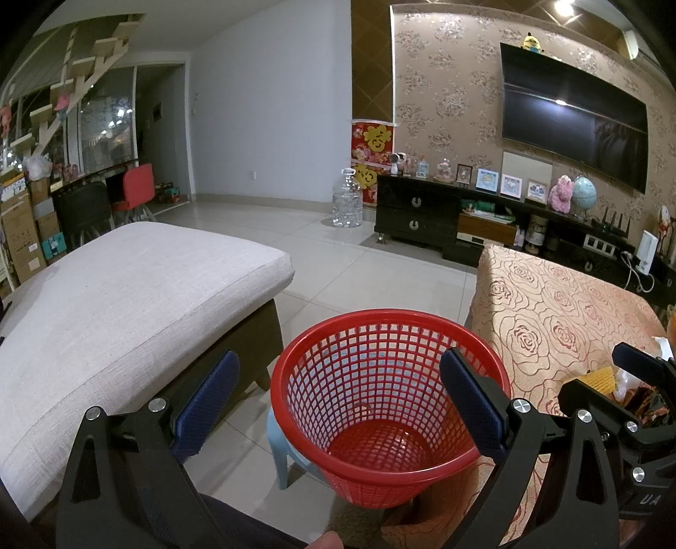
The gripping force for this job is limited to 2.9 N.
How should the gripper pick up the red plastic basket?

Grip the basket gently by its rim and lift it slowly, keeping it level.

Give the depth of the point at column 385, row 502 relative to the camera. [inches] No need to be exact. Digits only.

8

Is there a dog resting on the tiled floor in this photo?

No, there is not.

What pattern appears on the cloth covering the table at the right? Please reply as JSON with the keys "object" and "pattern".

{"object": "tablecloth", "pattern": "rose outlines"}

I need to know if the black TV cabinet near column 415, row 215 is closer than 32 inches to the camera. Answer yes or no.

no

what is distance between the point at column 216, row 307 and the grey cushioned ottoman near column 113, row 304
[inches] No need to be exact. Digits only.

8

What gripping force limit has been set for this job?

The gripping force limit for this job is 2.9 N.

